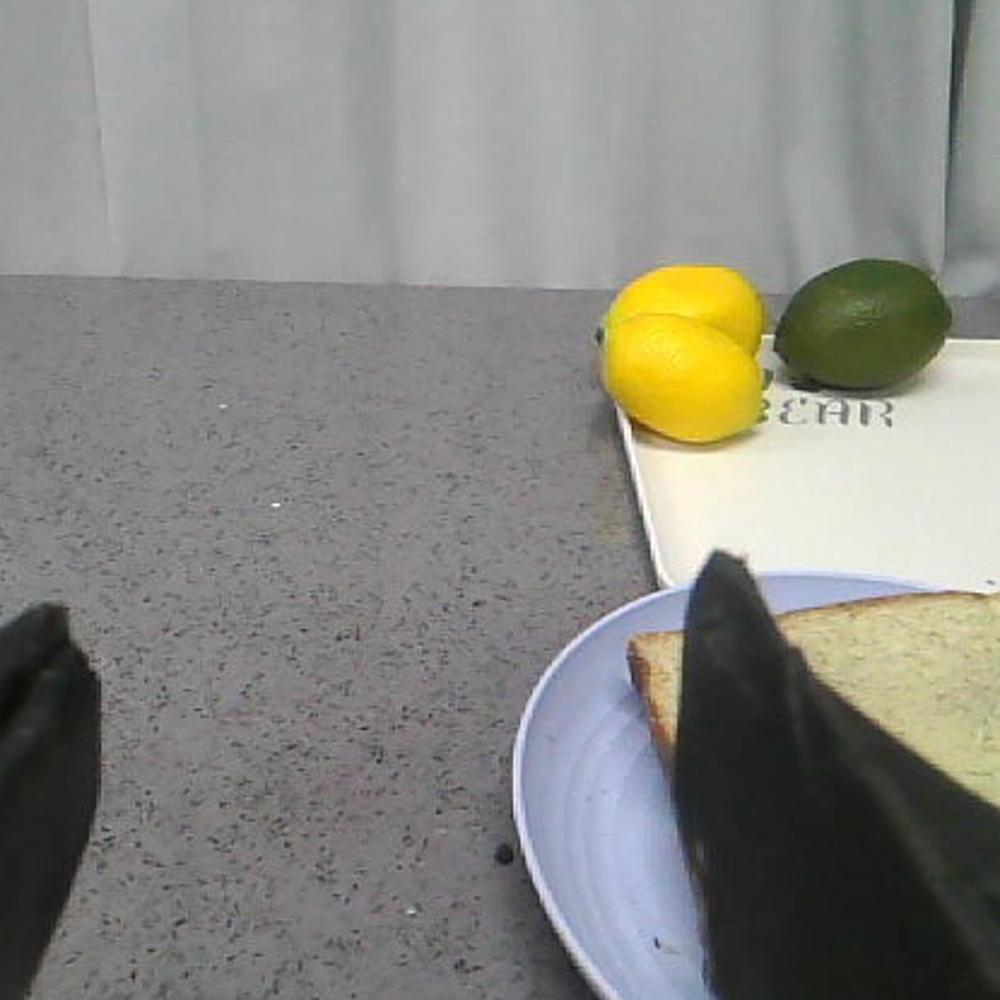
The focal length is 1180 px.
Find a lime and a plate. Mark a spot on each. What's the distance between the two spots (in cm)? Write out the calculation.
Lime: pixel (868, 324), depth ~ 59.6 cm
Plate: pixel (589, 781), depth ~ 36.5 cm
Gap across the image ~ 23.9 cm
Depth gap = 59.6 - 36.5 = 23.1 cm
Total distance = sqrt(gap across the image**2 + depth gap**2) = sqrt(23.9**2 + 23.1**2) = 33.2 cm
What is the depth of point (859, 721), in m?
0.089
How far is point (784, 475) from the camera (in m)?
0.553
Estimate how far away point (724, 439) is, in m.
0.583
